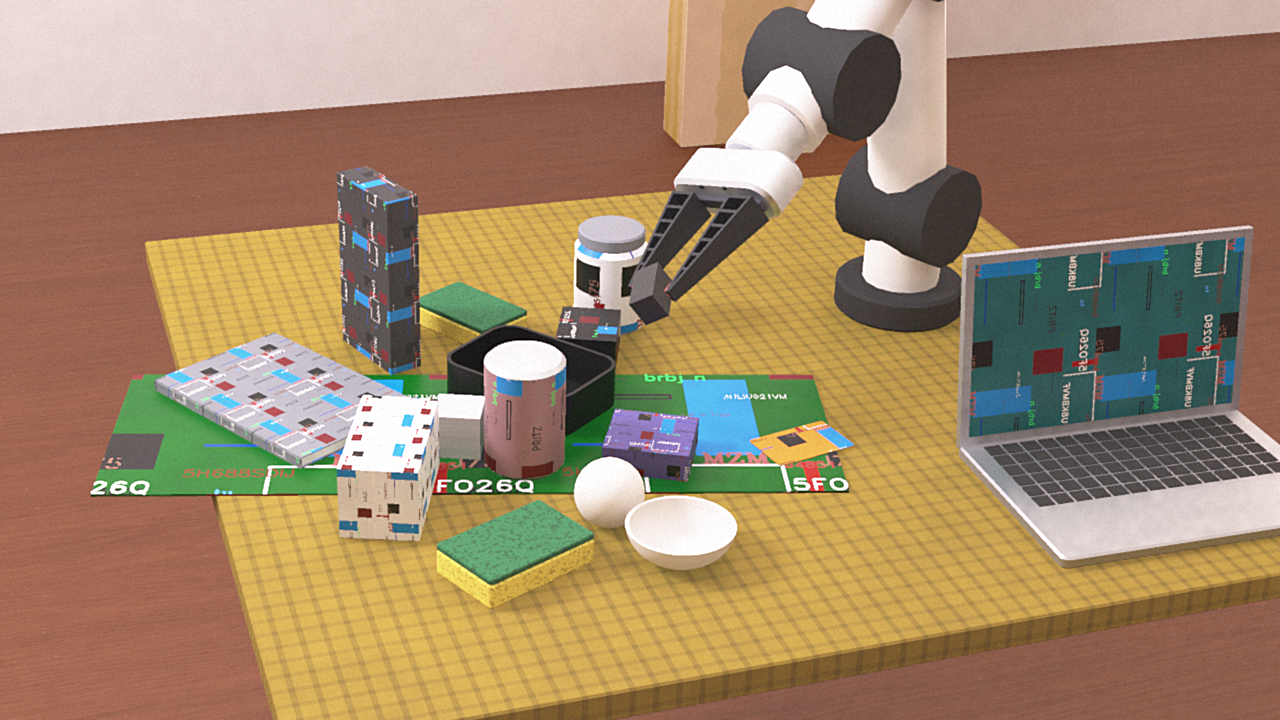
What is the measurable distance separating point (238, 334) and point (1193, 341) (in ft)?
3.17

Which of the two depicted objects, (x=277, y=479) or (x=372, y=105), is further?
(x=372, y=105)

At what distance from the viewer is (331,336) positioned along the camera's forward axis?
201.8 centimetres

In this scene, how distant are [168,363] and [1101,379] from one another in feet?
6.52

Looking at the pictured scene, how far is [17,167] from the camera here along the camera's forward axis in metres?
4.17

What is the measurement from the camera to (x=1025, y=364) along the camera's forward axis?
71.84 inches

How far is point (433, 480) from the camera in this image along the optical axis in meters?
1.75

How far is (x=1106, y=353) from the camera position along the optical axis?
1.85 metres

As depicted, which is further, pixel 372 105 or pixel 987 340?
pixel 372 105

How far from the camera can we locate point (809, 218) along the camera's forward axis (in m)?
2.35

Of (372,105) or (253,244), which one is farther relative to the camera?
(372,105)

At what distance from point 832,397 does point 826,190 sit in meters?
0.56

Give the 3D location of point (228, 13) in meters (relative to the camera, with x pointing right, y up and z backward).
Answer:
(-0.937, 0.789, -4.401)

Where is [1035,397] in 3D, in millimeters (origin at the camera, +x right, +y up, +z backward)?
(376, -36, -1839)

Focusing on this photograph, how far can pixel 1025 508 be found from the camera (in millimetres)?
1733

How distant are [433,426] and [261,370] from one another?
0.27m

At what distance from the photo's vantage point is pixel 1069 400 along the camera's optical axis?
185.2 centimetres
